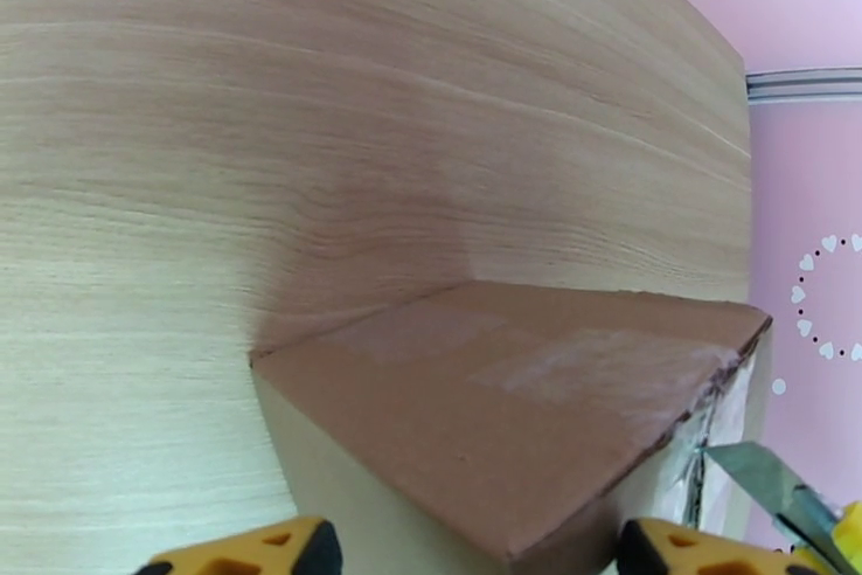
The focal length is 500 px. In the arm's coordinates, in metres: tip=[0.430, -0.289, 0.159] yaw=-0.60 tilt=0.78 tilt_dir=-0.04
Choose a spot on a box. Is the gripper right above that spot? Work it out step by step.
Box: pixel (478, 431)
Spot straight below the gripper: (486, 542)
Gap right in the picture ~ 0.016 m
Gap up in the picture ~ 0.015 m
Picture right, in the arm's axes = (cos(yaw), sin(yaw)) = (cos(-0.60), sin(-0.60)) = (0.825, -0.565)
Picture up, in the arm's axes = (-sin(yaw), cos(yaw)) = (0.565, 0.825)
Move = gap right * picture right + gap up * picture up = 0.016 * (0.825, -0.565) + 0.015 * (0.565, 0.825) = (0.022, 0.003) m
New position = tip + move = (0.430, -0.289) + (0.022, 0.003) = (0.452, -0.286) m
Length of the move = sqrt(0.022**2 + 0.003**2) = 0.022 m
Lined up (within 0.02 m)? 0.022 >= 0.02, so no
